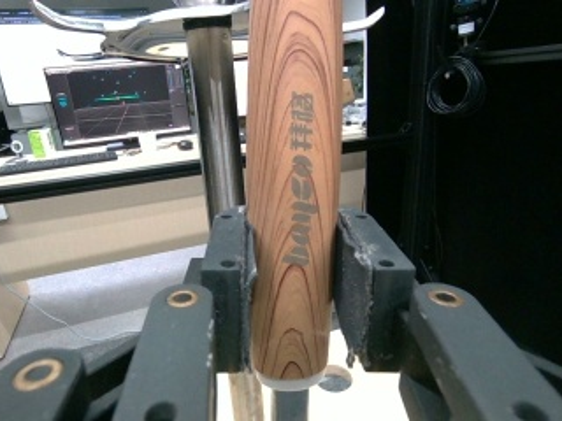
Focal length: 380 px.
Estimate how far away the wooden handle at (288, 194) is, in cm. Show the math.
True span ≈ 2.3 cm
Endpoints: (246, 194), (338, 194)
Apparent span = 338 - 246 = 92 px
Distance = focal length × true span / apparent span = 380 × 2.3 / 92 = 9.5 cm
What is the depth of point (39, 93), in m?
4.413
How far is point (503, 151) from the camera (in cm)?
113.1
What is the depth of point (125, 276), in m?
2.282
